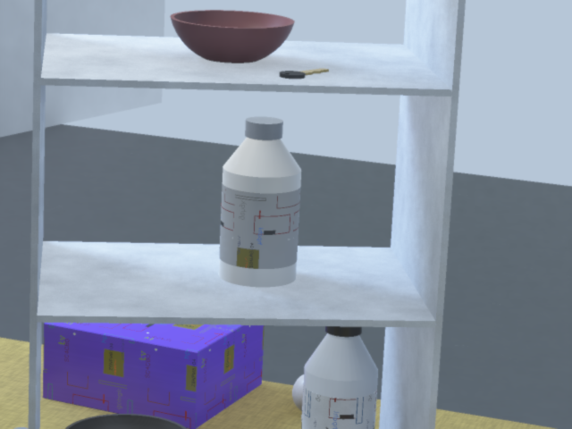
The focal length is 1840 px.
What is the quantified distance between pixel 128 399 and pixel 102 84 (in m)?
0.445

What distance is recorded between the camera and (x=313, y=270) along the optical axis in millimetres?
1521

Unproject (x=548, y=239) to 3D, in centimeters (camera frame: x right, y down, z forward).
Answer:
(74.3, 7.2, 521.3)

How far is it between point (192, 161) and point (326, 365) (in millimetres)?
4519

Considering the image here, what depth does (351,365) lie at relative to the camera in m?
1.490

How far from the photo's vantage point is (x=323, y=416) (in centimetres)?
149.5

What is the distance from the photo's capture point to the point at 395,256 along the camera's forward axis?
1.574m

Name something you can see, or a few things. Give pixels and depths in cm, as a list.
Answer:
- bottle (340, 382): 148.5 cm
- key (300, 73): 137.4 cm

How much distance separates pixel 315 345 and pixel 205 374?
8.269 ft

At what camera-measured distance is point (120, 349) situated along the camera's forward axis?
167.9 cm

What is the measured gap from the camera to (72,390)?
5.607 feet

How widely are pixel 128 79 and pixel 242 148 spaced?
15.8cm

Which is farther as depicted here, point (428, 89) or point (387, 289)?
point (387, 289)

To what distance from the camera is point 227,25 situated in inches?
58.23

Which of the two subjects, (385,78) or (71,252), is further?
(71,252)

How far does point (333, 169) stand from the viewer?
5972mm

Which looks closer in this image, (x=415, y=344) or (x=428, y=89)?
(x=428, y=89)

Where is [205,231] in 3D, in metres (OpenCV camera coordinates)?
(-0.225, 0.048, 5.117)
